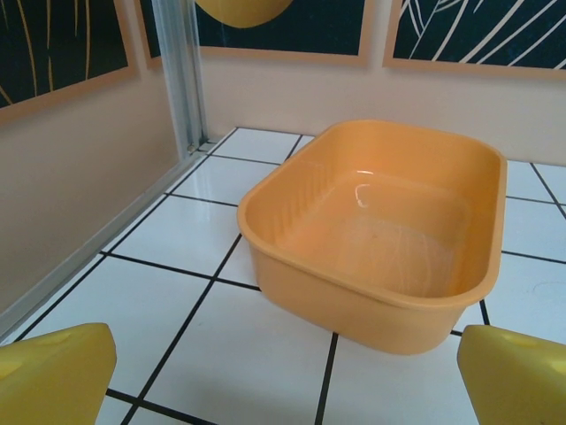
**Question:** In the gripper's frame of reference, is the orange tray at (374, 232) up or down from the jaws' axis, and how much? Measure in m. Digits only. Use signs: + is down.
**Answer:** 0.084

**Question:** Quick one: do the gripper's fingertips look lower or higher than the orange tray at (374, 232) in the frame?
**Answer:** lower

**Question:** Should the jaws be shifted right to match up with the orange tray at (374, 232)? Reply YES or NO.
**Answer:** YES

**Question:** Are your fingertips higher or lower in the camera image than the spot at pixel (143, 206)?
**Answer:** lower

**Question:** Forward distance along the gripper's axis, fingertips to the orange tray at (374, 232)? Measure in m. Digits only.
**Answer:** 0.211

